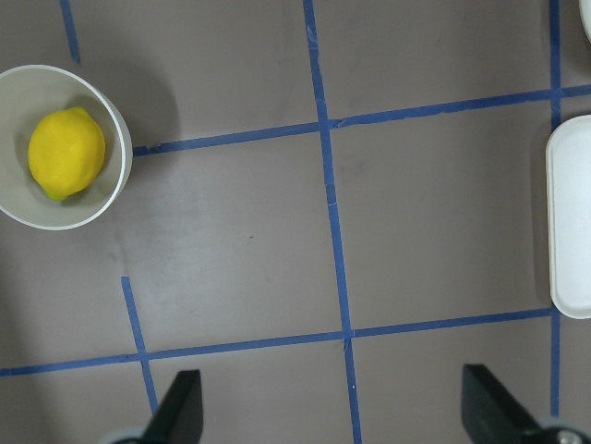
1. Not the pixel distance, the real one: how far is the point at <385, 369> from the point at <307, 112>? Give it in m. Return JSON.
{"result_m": 0.309}
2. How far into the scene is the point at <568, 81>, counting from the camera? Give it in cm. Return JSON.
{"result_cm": 43.0}
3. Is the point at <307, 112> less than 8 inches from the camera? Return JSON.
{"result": false}
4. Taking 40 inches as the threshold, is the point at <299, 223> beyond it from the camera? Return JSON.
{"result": false}
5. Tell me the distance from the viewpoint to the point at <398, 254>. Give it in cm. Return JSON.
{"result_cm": 47.6}
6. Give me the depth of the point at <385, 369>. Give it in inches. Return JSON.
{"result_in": 20.0}
